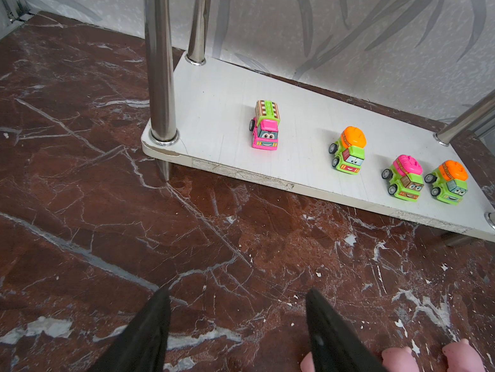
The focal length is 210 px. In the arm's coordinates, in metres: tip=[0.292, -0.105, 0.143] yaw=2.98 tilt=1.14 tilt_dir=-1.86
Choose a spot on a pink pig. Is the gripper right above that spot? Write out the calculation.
Pink pig: at (462, 358)
Spot straight below the gripper: (198, 333)
Gap right in the image ~ 0.282 m
Gap up in the image ~ -0.019 m
Image right, in the arm's axes = (cos(yaw), sin(yaw)) = (cos(2.98), sin(2.98)) = (-0.987, 0.161)
Image up, in the arm's axes = (-sin(yaw), cos(yaw)) = (-0.161, -0.987)
Move = gap right * image right + gap up * image up = 0.282 * (-0.987, 0.161) + (-0.019) * (-0.161, -0.987) = (-0.275, 0.064) m
New position = tip + move = (0.292, -0.105) + (-0.275, 0.064) = (0.017, -0.041) m
Length of the move = sqrt((-0.275)**2 + 0.064**2) = 0.282 m
Lined up (within 0.02 m)? 0.282 >= 0.02, so no
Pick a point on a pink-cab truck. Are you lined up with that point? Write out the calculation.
Pink-cab truck: at (266, 120)
Spot straight below the gripper: (198, 333)
Gap right in the image ~ 0.041 m
Gap up in the image ~ 0.178 m
Image right, in the arm's axes = (cos(yaw), sin(yaw)) = (cos(2.98), sin(2.98)) = (-0.987, 0.161)
Image up, in the arm's axes = (-sin(yaw), cos(yaw)) = (-0.161, -0.987)
Move = gap right * image right + gap up * image up = 0.041 * (-0.987, 0.161) + 0.178 * (-0.161, -0.987) = (-0.069, -0.169) m
New position = tip + move = (0.292, -0.105) + (-0.069, -0.169) = (0.223, -0.274) m
Length of the move = sqrt((-0.069)**2 + (-0.169)**2) = 0.183 m
Lined up (within 0.02 m)? 0.183 >= 0.02, so no
